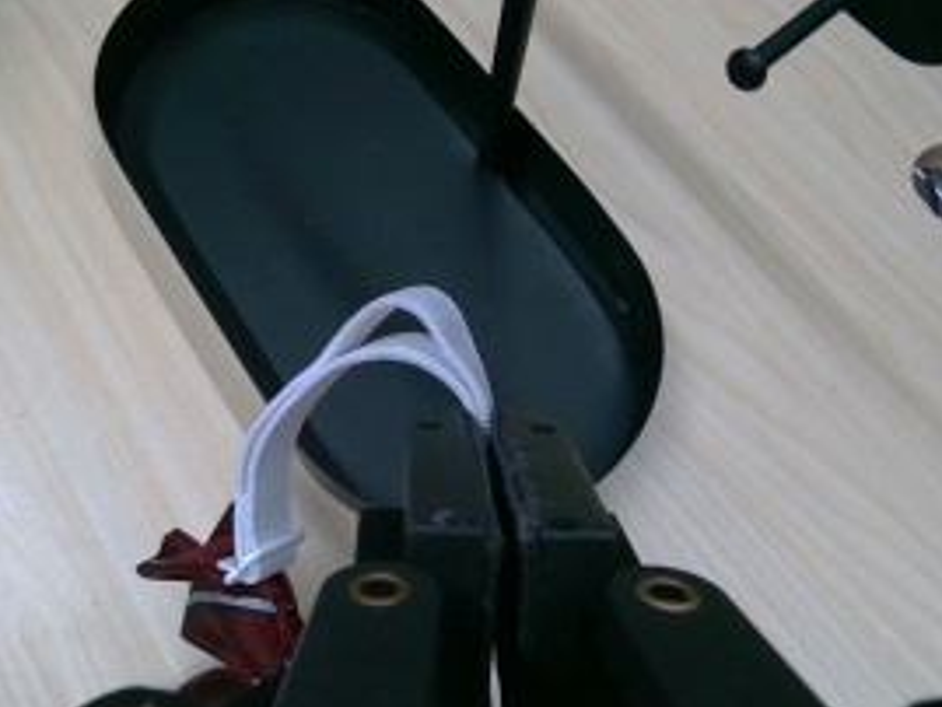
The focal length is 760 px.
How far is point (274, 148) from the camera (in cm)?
34.7
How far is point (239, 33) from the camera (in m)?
0.370
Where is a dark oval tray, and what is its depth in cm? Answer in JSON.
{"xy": [295, 103], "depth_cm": 35.6}
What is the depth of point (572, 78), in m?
0.371
